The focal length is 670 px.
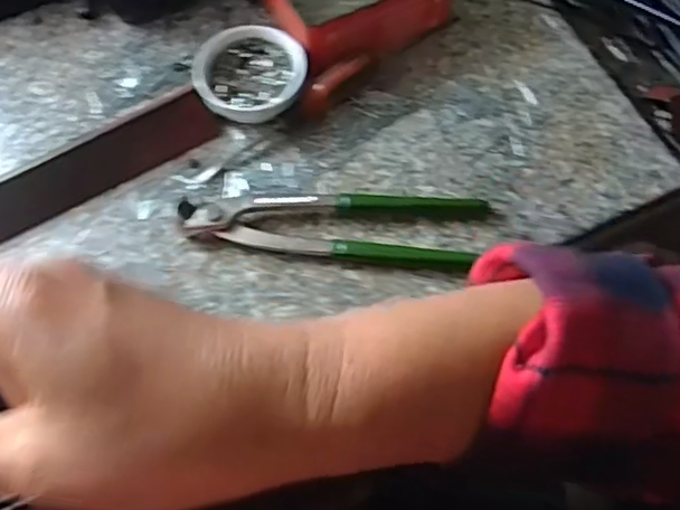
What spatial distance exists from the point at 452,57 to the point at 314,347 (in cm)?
36.9

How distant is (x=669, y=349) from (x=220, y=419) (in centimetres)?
13.2

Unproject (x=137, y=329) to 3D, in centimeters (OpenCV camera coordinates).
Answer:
(-5.2, 1.9, 17.3)

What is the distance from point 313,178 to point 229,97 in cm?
8.5

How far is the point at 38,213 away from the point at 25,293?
0.992ft

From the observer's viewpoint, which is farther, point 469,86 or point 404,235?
point 469,86

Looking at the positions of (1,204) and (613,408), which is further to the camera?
(1,204)

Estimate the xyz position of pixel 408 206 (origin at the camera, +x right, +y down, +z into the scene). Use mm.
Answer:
(44, -31, 432)

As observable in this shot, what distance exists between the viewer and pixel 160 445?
166 mm

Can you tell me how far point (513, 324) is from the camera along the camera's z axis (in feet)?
0.653

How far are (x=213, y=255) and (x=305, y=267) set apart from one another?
6.0 centimetres

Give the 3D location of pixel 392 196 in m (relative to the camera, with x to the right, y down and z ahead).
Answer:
(0.034, -0.039, 0.443)

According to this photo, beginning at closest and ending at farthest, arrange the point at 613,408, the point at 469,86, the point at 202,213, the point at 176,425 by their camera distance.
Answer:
the point at 176,425
the point at 613,408
the point at 202,213
the point at 469,86

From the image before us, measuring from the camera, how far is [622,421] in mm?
203

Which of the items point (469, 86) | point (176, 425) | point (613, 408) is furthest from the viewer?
point (469, 86)

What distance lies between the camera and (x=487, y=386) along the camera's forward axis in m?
0.192

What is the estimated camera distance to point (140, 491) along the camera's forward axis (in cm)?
17.1

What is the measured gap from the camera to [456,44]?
508 mm

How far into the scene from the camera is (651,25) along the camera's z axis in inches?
19.36

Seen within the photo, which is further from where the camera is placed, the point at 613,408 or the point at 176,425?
the point at 613,408

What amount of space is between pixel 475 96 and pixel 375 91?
0.072m

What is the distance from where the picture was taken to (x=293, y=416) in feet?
0.574

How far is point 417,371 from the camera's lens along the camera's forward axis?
0.186m
